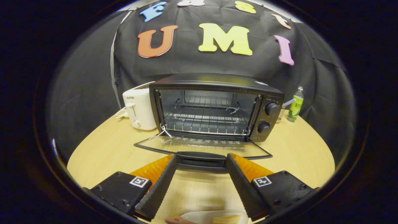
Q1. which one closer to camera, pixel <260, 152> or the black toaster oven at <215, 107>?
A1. pixel <260, 152>

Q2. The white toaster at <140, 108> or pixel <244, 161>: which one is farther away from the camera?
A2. the white toaster at <140, 108>

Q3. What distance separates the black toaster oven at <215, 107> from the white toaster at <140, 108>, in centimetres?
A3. approx. 29 cm

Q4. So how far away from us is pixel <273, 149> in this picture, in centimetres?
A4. approx. 25 cm

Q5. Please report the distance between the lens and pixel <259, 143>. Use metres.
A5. approx. 0.28 m

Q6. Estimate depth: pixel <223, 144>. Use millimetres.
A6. approx. 286 mm

